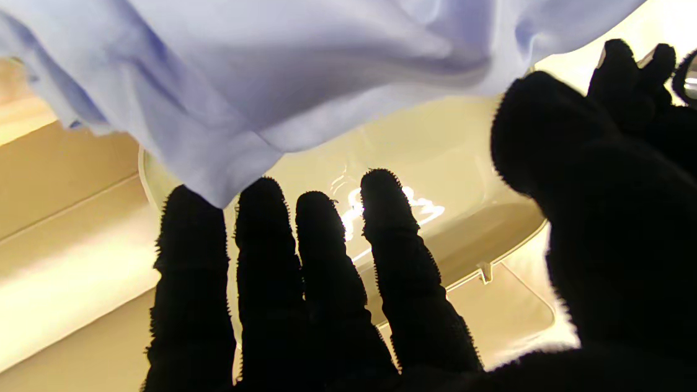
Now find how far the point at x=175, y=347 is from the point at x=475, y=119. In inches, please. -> 12.2 inches
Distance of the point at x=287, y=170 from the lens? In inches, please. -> 10.9 inches
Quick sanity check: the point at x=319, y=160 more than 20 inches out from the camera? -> no
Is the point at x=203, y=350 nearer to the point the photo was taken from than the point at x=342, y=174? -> yes
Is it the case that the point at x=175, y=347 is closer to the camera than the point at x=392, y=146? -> yes
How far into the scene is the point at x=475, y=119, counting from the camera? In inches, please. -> 12.7 inches
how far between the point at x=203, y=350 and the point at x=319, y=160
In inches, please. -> 8.3 inches
